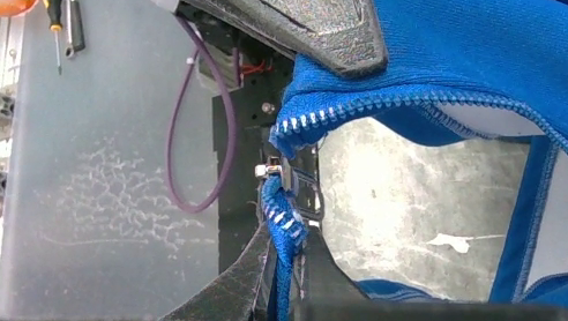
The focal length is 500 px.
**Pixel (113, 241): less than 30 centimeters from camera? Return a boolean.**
False

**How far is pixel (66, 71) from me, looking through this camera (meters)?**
Pixel (66, 71) sits about 0.738 meters away.

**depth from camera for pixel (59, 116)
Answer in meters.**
Depth: 0.724 meters.

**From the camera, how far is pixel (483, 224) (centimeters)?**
Around 40.9 centimeters.

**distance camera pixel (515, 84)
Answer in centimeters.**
Pixel (515, 84) sits about 13.7 centimeters away.

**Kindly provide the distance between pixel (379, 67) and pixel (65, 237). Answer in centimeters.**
Somewhere around 63.1 centimeters.

